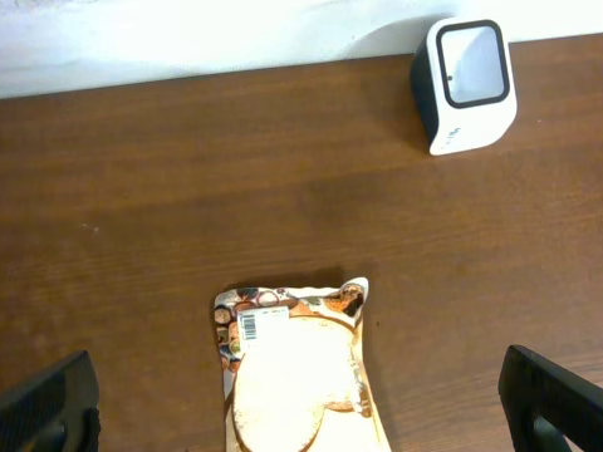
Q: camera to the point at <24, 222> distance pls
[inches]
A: 16.6 inches
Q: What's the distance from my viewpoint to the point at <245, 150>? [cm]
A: 46.2 centimetres
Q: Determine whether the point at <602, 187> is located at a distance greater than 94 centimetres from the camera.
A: no
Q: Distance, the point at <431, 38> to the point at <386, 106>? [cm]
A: 9.4 centimetres
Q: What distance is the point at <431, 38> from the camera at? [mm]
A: 415 millimetres
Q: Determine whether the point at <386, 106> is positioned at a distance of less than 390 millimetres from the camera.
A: no
